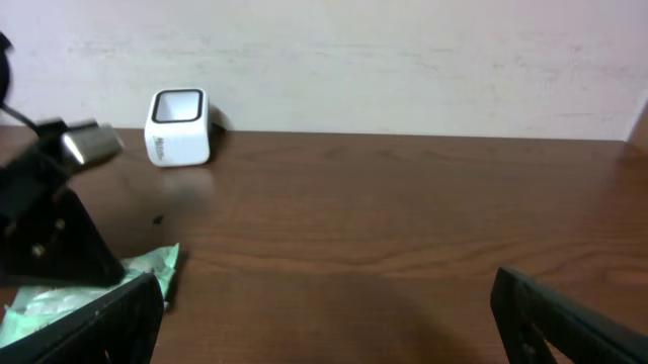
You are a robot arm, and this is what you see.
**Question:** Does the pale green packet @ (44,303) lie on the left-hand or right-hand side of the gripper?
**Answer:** Left.

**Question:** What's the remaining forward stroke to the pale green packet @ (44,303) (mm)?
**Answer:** Approximately 120 mm.

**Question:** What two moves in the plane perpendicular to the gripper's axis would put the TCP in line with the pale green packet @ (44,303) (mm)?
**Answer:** 220 mm to the left, 125 mm down.

